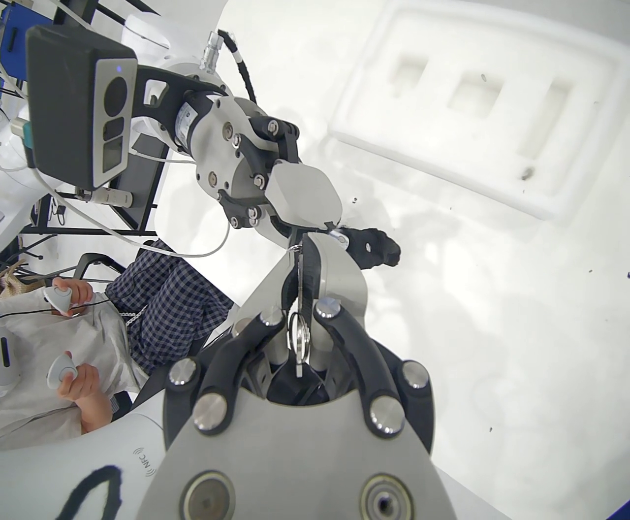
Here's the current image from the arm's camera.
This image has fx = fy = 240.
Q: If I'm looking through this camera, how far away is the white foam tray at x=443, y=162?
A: About 0.288 m.
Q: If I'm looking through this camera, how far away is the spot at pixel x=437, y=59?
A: About 0.286 m.
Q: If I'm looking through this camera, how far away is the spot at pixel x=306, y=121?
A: About 0.407 m.
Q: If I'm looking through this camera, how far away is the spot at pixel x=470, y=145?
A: About 0.276 m.
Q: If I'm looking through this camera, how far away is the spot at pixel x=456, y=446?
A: About 0.317 m.
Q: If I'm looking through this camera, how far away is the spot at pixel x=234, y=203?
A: About 0.178 m.
